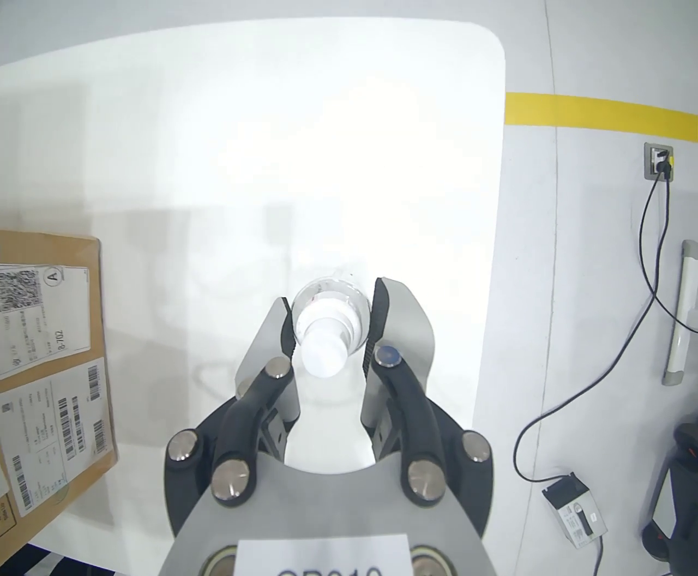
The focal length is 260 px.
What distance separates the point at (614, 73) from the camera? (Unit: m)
0.766 m
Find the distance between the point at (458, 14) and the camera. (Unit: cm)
75.8 cm
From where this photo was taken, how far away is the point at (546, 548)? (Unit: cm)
88.5 cm
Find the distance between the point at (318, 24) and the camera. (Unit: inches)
7.8 in
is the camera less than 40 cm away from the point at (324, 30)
yep
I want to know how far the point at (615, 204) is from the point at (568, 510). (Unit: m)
1.016 m
